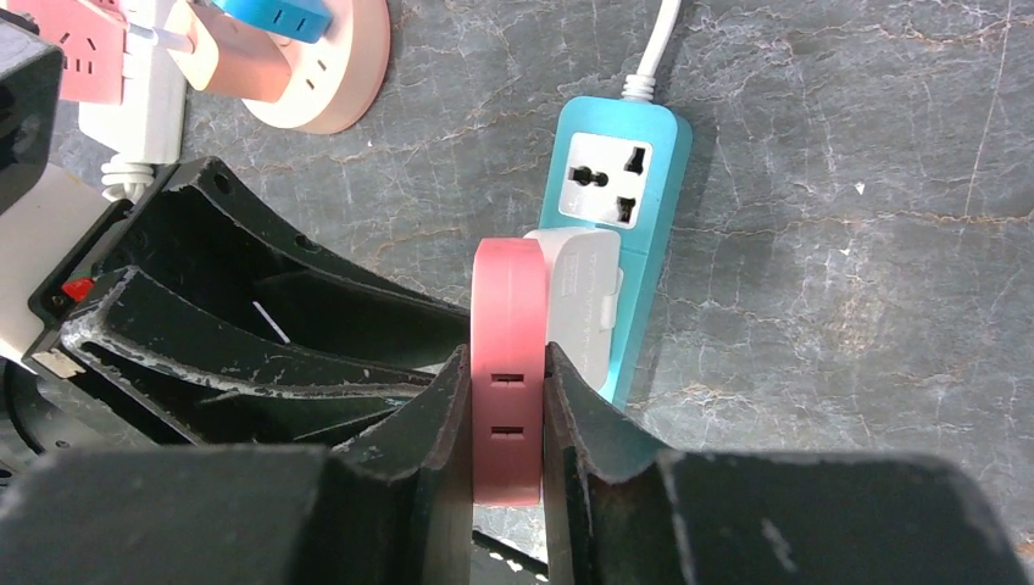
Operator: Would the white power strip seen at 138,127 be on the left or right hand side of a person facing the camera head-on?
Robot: Right
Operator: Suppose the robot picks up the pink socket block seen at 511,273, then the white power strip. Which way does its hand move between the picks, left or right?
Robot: Left
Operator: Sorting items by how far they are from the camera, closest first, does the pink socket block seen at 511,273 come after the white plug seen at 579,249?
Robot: No
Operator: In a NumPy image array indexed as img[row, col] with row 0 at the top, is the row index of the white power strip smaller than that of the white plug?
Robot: Yes
